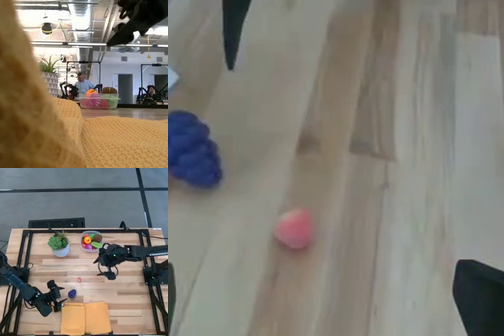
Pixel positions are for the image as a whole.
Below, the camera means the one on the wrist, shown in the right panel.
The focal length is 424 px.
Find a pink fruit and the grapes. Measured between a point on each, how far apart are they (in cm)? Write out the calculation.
Pink fruit: pixel (294, 228), depth ≈ 29.1 cm
Grapes: pixel (184, 150), depth ≈ 30.7 cm
Offset in the image plane ≈ 9.7 cm
Depth offset = 30.7 − 29.1 = 1.6 cm
Distance = √(offset in the image plane² + depth offset²) = √(9.7² + 1.6²) = 9.8 cm
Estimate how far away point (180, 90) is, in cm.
39.1
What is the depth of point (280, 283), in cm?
29.4
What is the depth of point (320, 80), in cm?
39.8
